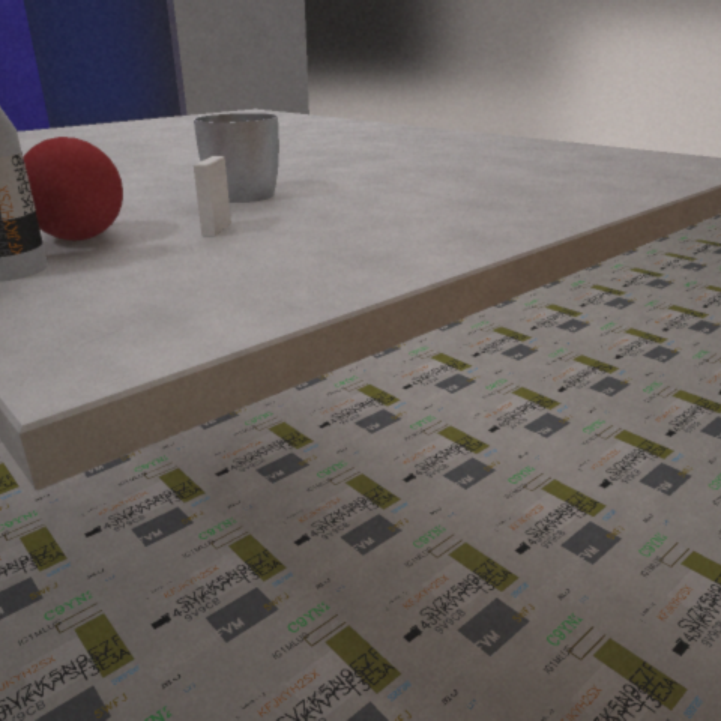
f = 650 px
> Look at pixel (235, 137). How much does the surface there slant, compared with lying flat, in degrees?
approx. 89 degrees
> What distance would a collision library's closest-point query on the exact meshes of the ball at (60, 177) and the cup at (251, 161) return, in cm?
approx. 9.8 centimeters
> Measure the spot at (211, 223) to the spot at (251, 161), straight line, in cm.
approx. 11.0 centimeters
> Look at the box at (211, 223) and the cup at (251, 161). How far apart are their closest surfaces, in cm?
approx. 6.4 centimeters
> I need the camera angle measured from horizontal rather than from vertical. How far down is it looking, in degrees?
approx. 26 degrees
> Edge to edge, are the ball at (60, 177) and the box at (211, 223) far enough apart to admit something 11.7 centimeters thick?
no
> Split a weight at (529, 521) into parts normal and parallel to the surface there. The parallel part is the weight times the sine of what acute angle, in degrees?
approx. 0 degrees
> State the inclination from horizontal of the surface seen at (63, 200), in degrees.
approx. 89 degrees
